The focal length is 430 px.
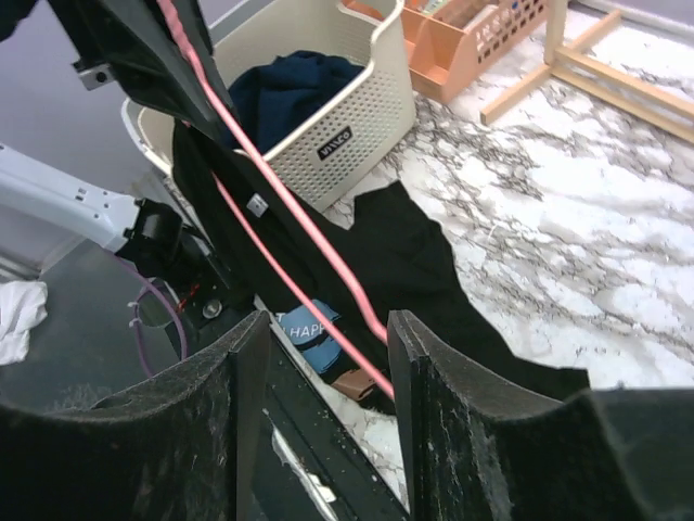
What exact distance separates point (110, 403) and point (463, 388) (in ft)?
0.203

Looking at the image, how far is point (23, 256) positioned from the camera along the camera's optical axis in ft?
2.535

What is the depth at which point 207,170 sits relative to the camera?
1.200ft

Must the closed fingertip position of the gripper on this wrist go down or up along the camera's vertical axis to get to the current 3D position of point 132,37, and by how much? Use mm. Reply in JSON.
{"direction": "up", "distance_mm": 135}

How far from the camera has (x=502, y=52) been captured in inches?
27.37

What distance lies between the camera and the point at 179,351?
0.612 meters

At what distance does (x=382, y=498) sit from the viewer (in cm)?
44.9

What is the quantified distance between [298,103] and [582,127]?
393 mm

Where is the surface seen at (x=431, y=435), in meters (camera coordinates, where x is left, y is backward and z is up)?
(-0.016, -0.081, -0.033)

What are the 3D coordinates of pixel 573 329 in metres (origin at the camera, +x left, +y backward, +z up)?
(-0.249, -0.471, -0.074)

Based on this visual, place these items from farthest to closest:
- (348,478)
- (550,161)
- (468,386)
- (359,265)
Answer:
(550,161) → (348,478) → (359,265) → (468,386)

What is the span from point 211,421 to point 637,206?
0.581 m

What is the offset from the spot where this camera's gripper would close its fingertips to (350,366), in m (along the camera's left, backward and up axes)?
(-0.009, -0.329, -0.098)

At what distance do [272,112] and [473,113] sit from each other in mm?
313

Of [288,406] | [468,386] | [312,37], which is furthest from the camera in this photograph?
[312,37]

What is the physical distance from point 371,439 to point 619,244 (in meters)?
0.368

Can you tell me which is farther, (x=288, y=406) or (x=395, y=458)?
(x=288, y=406)

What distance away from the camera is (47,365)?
67.5 cm

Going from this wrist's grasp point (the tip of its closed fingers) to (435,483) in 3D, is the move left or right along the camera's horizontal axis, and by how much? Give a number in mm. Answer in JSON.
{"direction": "right", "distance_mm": 23}

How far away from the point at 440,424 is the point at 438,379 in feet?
0.040

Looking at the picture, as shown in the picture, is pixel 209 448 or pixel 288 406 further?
pixel 288 406

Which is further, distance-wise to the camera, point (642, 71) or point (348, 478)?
point (642, 71)

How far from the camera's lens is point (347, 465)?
0.476m

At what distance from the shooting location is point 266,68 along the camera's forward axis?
0.566 meters

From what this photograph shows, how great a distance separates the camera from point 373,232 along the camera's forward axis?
0.563 m

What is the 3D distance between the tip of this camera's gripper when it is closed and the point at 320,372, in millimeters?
338

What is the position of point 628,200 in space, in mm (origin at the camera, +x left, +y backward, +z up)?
(-344, -521, 77)
